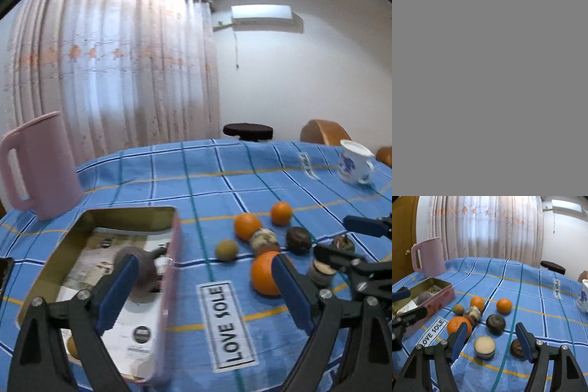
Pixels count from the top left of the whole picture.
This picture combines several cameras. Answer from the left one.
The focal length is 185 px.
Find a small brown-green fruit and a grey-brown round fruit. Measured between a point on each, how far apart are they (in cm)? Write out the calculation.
Small brown-green fruit: at (227, 249), depth ≈ 20.5 cm
Grey-brown round fruit: at (146, 271), depth ≈ 15.8 cm
Difference across the image ≈ 8.0 cm
Depth difference = 20.5 - 15.8 = 4.7 cm
Distance = √(difference across the image² + depth difference²) = √(8.0² + 4.7²) = 9.3 cm
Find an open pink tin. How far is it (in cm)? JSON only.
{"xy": [167, 301], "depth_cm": 13.3}
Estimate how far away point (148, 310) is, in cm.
15.6
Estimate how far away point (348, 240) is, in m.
0.187
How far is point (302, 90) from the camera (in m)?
1.835
